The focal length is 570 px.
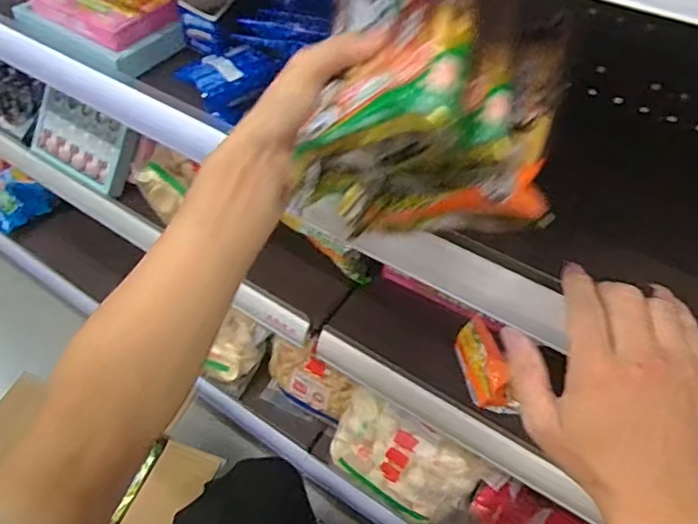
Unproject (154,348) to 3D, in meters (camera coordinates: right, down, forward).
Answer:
(-0.127, 0.057, 0.371)

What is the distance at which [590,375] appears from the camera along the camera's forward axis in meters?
0.333

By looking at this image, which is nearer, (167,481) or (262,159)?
(262,159)

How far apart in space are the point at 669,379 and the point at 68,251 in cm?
123.3

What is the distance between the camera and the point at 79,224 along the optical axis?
1.233m

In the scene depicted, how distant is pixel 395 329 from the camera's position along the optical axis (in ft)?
2.326

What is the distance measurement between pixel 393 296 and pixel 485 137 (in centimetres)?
42.7

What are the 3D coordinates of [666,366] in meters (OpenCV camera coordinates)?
(0.179, 0.059, 0.330)

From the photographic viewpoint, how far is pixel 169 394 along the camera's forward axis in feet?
1.238

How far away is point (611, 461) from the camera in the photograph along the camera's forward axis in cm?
32.6

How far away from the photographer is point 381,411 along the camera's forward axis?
81.4cm

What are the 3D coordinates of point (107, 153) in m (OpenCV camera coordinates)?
(-0.340, -0.154, 0.795)

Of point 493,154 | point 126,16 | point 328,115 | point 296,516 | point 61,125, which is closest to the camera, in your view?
point 493,154

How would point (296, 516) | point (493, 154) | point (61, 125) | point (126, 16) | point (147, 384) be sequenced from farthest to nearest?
point (61, 125), point (296, 516), point (126, 16), point (147, 384), point (493, 154)

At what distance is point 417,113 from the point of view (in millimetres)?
283

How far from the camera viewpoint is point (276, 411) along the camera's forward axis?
93.5 cm

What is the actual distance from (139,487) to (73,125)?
1.688 feet

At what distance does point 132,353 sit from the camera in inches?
14.36

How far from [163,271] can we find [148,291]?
0.016m

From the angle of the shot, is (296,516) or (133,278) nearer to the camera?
(133,278)

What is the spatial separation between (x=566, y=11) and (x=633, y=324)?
0.669 feet

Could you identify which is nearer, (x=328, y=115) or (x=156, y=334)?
(x=328, y=115)

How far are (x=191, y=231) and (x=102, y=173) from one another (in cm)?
50.9
